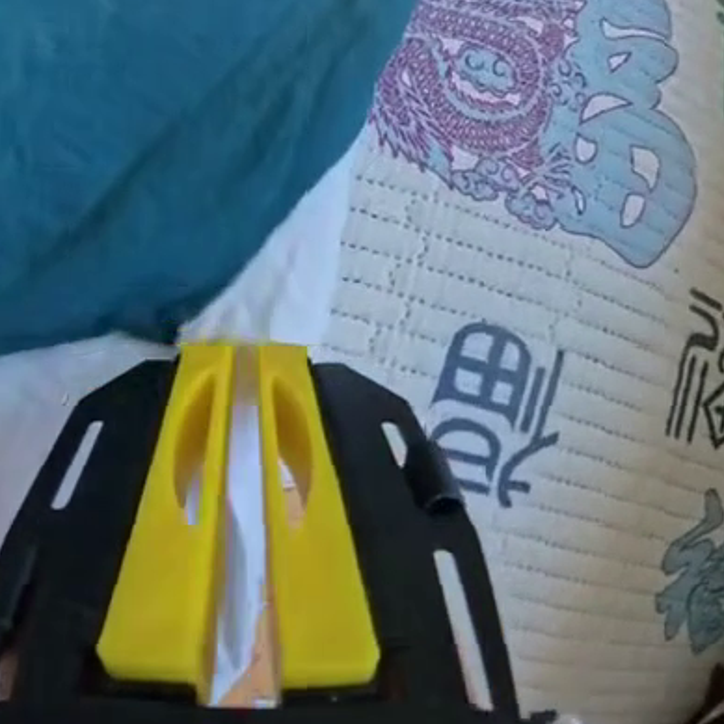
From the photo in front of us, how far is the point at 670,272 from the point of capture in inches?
8.95

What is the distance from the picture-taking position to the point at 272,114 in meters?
0.189

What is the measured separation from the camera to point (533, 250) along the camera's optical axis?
0.689 ft

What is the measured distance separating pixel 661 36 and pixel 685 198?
0.091 meters

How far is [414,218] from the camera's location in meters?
0.200

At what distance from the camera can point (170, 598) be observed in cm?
6.2

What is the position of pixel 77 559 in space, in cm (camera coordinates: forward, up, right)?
(6.4, -2.9, -4.0)

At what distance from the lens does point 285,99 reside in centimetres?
18.9

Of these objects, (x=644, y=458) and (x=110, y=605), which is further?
(x=644, y=458)

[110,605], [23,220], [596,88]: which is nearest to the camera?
[110,605]

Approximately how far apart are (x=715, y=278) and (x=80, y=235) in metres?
0.294

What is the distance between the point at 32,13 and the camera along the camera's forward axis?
0.171 m

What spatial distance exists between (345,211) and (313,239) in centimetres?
1.7

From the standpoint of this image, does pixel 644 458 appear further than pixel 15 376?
Yes

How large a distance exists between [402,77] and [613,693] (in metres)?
0.305

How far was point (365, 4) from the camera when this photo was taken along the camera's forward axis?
0.193 metres

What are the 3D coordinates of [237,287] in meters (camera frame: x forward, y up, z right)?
(0.189, 0.028, -0.046)

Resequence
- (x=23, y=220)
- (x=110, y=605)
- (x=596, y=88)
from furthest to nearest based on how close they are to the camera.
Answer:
(x=596, y=88) > (x=23, y=220) > (x=110, y=605)

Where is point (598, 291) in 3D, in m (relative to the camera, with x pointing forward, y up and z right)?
(0.218, 0.030, 0.103)

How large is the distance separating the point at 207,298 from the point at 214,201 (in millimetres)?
37

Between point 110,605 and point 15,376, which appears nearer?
point 110,605

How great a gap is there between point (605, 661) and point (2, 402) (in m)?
0.301

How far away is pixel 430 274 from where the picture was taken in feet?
0.662
